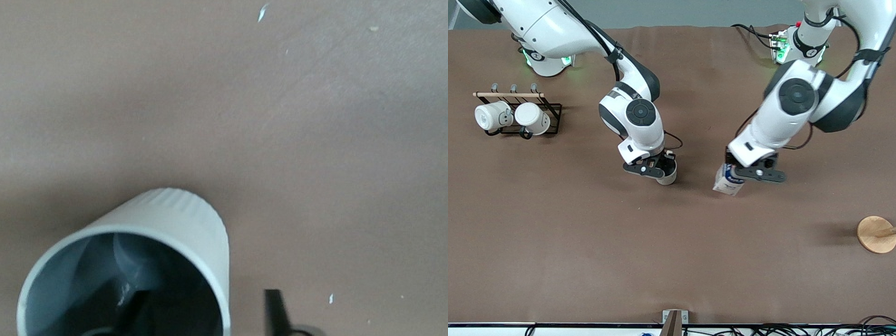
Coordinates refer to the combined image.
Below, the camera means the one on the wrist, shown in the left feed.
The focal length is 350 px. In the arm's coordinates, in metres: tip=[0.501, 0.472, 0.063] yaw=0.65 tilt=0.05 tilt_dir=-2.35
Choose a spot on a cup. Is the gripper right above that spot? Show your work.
Cup: at (175, 231)
Spot straight below the gripper: (218, 259)
Gap right in the image ≈ -0.011 m
Gap up in the image ≈ 0.040 m
Image right, in the arm's axes = (cos(yaw), sin(yaw)) = (cos(0.65), sin(0.65)) = (0.796, 0.605)
Image up, in the arm's axes = (-sin(yaw), cos(yaw)) = (-0.605, 0.796)
Move = gap right * image right + gap up * image up = -0.011 * (0.796, 0.605) + 0.040 * (-0.605, 0.796) = (-0.033, 0.025) m
Goal = tip + move = (0.501, 0.472) + (-0.033, 0.025) = (0.468, 0.497) m
Length of the move = sqrt((-0.033)^2 + 0.025^2) = 0.041 m
Lined up (within 0.02 m)? 0.041 >= 0.02, so no
